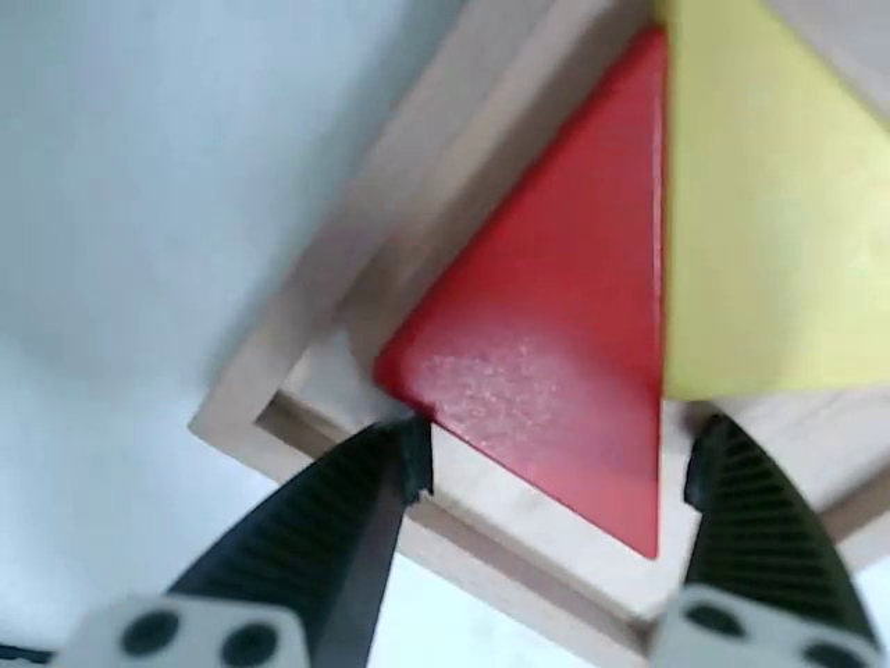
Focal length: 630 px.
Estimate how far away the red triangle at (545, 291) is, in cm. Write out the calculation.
Physical span ≈ 4.3 cm
Edges: (431, 290), (659, 293)
Span in pixels = √((659 − 431)² + (293 − 290)²) = 228 px
Distance from the camera = focal length × physical span ÷ span in pixels = 630 × 4.3 ÷ 228 = 11.9 cm
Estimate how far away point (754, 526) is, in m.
0.093
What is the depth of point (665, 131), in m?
0.104
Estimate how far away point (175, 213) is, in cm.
12.1
